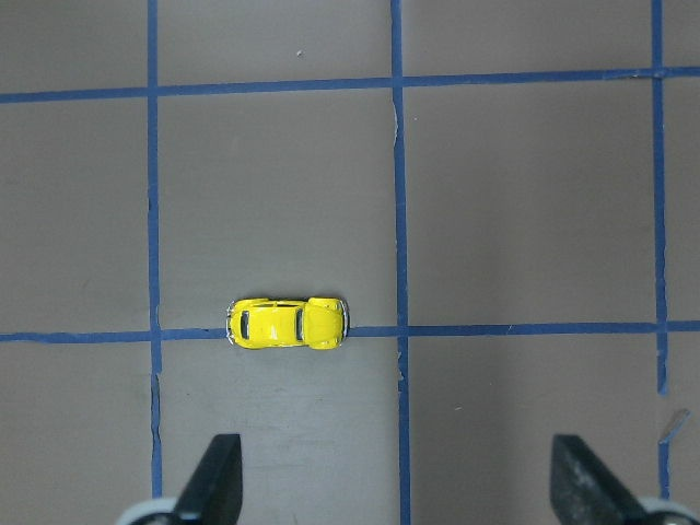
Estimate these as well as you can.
### depth from camera for the surface at [189, 457]
Measure in m.
0.494 metres.

### What's the depth of the surface at [202, 144] in this frame? Measure in m.
0.495 metres.

### Camera distance of the surface at [108, 58]? Measure in m.
0.500 metres.

### Tell me the distance from the camera to the surface at [195, 423]. Measure in m.
0.494 metres.

### Camera distance of the surface at [160, 381]? Measure in m.
0.496 metres.

### please estimate depth for the surface at [304, 359]
Measure in m.
0.490 metres.

